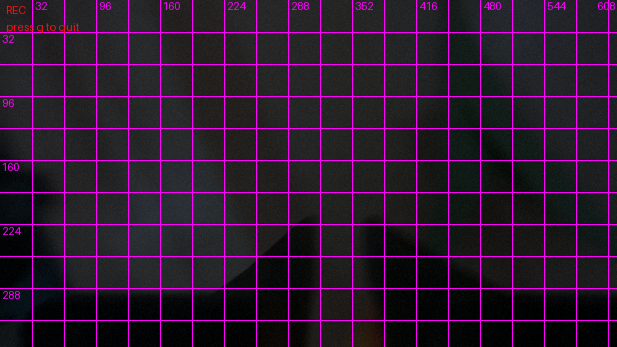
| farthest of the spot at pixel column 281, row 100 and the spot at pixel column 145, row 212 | spot at pixel column 145, row 212 |
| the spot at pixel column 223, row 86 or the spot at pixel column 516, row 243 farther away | spot at pixel column 223, row 86 |
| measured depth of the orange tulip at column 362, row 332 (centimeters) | 14.4 |
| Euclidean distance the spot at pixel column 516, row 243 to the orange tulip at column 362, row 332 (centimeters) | 7.6 |
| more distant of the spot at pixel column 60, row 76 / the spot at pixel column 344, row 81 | spot at pixel column 60, row 76 |
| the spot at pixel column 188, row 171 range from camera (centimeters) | 16.5 |
